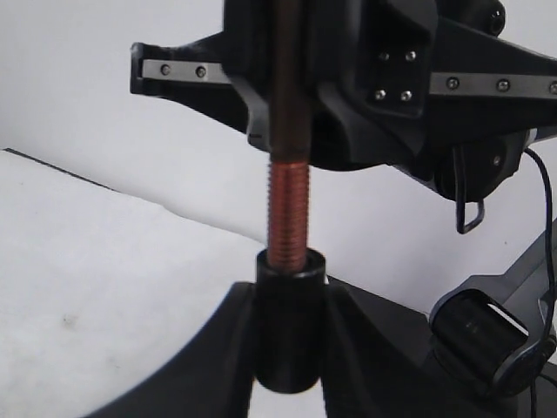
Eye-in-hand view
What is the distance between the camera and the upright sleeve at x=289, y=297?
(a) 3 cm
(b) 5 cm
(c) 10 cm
(c) 10 cm
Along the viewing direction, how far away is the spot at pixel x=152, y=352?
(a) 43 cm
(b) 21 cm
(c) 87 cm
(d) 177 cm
(a) 43 cm
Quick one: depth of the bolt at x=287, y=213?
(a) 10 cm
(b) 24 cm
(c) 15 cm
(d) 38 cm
(a) 10 cm
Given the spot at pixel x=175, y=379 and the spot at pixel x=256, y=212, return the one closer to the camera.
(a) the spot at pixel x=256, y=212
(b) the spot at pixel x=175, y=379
(b) the spot at pixel x=175, y=379
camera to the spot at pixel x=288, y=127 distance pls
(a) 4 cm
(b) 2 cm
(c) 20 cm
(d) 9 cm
(d) 9 cm
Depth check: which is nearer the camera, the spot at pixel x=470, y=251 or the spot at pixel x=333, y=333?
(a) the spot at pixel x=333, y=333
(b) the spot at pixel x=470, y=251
(a) the spot at pixel x=333, y=333
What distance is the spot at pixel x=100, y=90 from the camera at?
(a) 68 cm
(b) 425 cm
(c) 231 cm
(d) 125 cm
(a) 68 cm
